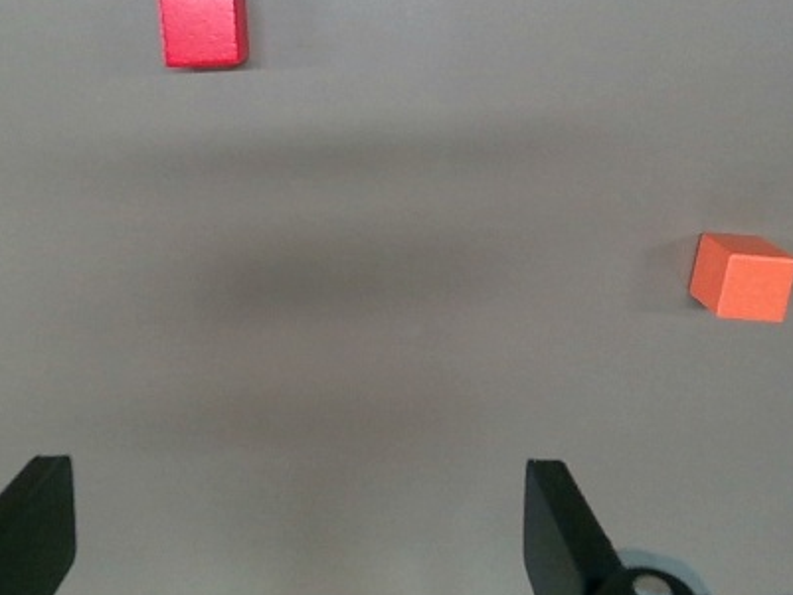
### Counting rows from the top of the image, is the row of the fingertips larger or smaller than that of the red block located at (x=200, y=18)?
Larger.

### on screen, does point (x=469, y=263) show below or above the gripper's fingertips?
Above.

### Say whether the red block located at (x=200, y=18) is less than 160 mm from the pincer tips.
Nope.

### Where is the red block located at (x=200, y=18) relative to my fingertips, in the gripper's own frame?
Left by 85 mm, then up by 140 mm, then forward by 332 mm.

